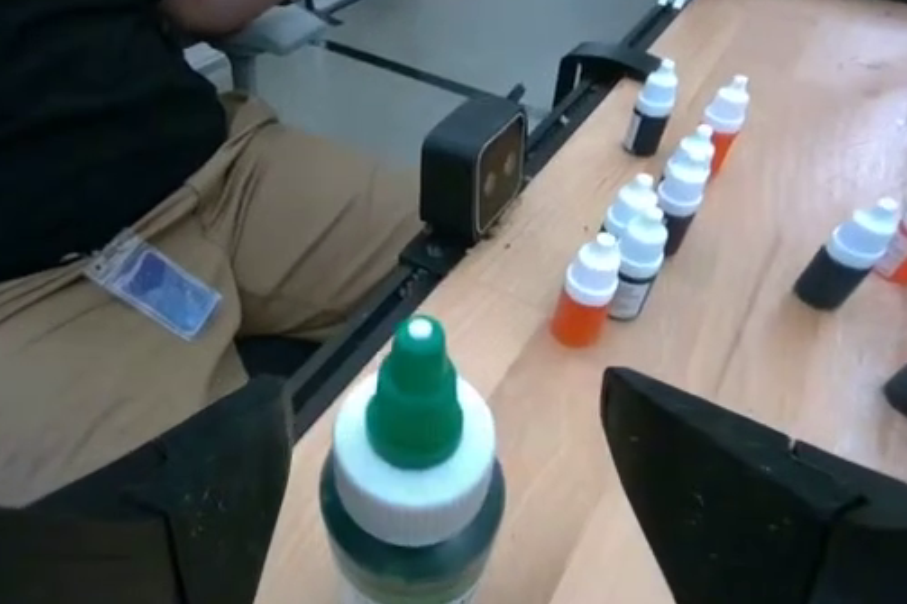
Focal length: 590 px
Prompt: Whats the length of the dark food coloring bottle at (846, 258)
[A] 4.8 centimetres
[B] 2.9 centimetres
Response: [A]

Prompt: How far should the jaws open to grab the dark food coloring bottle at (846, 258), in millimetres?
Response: 18 millimetres

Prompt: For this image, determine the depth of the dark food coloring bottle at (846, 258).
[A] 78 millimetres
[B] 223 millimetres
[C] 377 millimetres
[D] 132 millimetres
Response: [B]

